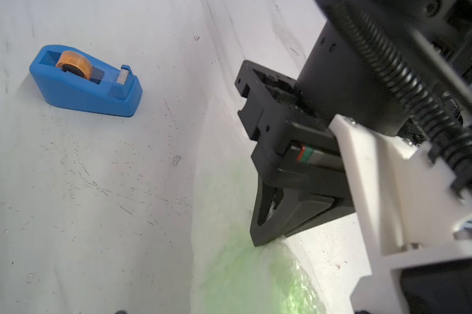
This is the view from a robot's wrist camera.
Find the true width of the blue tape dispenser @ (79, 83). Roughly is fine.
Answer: Roughly 7 cm.
